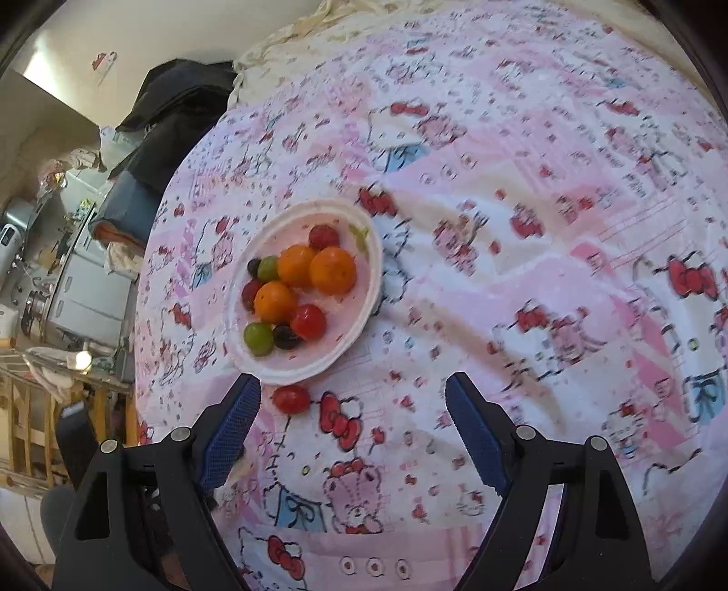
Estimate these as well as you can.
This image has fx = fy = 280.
Considering only the image's vertical axis, to reach the pink cloth seen at (539,177), which way does the red cherry tomato seen at (309,321) need to move?
[A] up
[B] down

A

When the plate seen at (347,314) is moved to the pink cloth seen at (539,177), does it go right or left in the photo?
[A] right
[B] left

A

Would the robot find the red cherry tomato seen at (309,321) too wide for its fingers, which open to 1.8 centimetres?
[A] Yes
[B] No

A

Should the small dark round fruit seen at (286,339) go down or up in the frame in order to reach the pink cloth seen at (539,177)?
[A] down
[B] up

B

I need the pink cloth seen at (539,177) at the red cherry tomato seen at (309,321). Do I move it left or right in the picture?
[A] right
[B] left

B

When the plate seen at (347,314) is moved to the pink cloth seen at (539,177), is the motion up or down in the image?
[A] down
[B] up

B

